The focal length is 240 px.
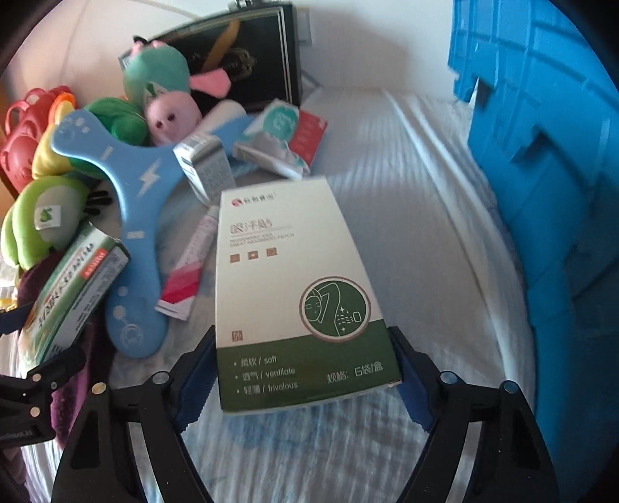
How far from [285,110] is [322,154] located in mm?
69

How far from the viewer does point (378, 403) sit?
0.11 m

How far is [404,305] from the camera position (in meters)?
0.14

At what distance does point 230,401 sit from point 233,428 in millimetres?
51

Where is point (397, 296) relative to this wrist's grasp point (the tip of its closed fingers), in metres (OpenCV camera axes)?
(0.059, -0.016, 0.017)

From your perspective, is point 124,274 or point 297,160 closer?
point 124,274

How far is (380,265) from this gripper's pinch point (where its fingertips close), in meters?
0.07

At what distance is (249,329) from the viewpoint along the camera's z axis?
0.321 ft

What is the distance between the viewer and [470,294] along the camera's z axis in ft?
0.46

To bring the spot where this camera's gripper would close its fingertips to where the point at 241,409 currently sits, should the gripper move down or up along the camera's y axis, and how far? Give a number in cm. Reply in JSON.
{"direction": "down", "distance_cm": 2.0}

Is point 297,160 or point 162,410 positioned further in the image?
point 297,160

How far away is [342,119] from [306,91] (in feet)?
0.46

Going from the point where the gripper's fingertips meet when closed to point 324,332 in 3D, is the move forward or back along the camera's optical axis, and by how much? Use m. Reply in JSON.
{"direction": "back", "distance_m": 0.033}

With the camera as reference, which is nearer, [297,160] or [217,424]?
[217,424]

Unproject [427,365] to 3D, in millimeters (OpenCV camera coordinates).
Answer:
(47, 39, 76)

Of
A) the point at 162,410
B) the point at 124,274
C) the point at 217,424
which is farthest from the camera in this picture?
the point at 124,274

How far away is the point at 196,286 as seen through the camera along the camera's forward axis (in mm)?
155

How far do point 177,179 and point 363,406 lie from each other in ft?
0.71

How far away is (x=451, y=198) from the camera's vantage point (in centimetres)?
18.5

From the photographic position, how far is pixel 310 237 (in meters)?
0.13

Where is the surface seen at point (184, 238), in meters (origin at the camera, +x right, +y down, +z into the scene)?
(-0.102, -0.022, 0.183)

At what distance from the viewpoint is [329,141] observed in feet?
0.80

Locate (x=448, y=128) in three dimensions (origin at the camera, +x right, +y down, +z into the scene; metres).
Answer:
(0.215, -0.203, 0.268)

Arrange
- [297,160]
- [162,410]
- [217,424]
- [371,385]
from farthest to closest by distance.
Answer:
[297,160]
[217,424]
[371,385]
[162,410]

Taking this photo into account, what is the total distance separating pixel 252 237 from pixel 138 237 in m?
0.10

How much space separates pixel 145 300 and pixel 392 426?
0.579ft

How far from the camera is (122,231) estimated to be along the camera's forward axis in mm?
151
